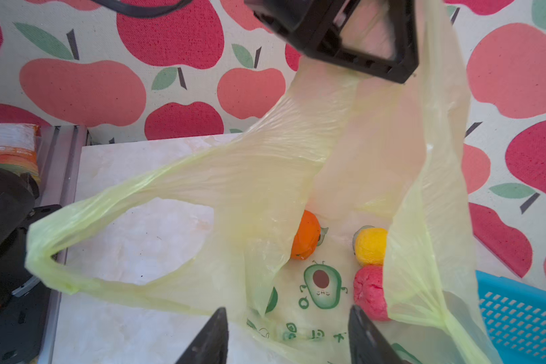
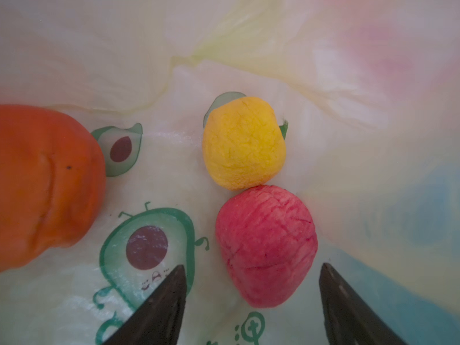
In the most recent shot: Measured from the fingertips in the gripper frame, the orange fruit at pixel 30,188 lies 9 centimeters to the left, 4 centimeters up and 1 centimeter forward.
